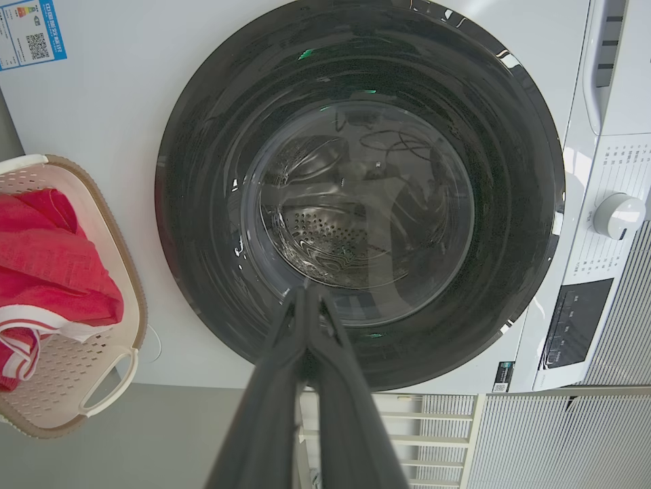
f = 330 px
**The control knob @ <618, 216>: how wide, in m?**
0.051 m

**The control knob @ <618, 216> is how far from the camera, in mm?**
368 mm

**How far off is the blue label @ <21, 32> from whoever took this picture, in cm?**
35.1 cm

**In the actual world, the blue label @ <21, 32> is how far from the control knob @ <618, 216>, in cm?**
70.3 cm

